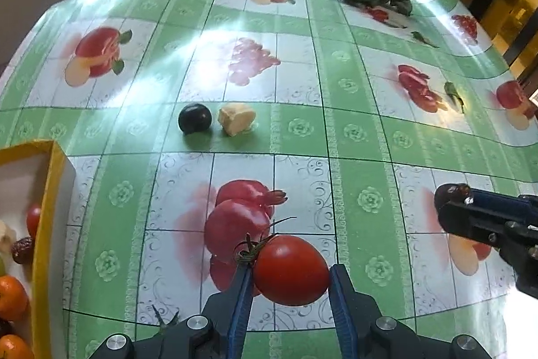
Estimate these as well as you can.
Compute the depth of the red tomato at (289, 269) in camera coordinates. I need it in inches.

4 inches.

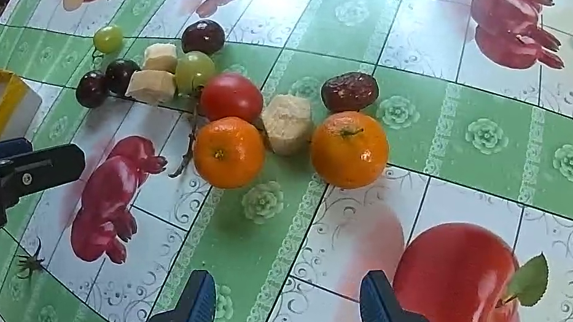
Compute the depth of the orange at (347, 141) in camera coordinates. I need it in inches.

6 inches.

